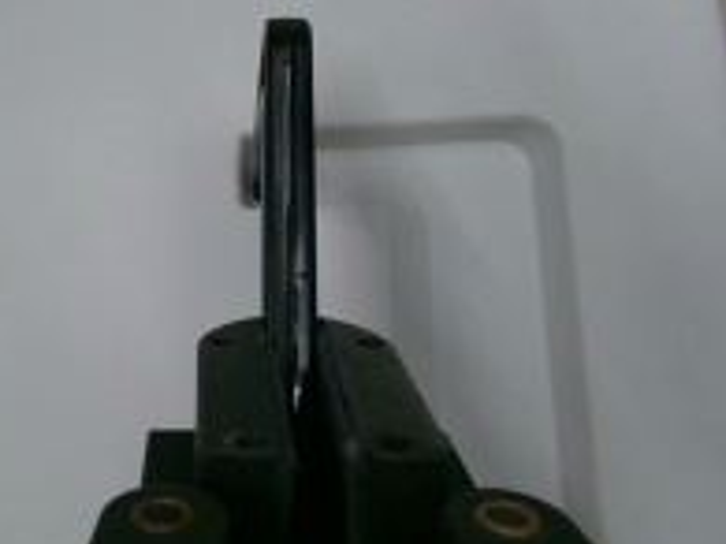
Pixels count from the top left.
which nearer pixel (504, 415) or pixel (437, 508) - pixel (437, 508)
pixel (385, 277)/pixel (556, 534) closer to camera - pixel (556, 534)
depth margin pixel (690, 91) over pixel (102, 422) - 2 cm
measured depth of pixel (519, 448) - 15 cm
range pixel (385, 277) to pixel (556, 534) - 9 cm
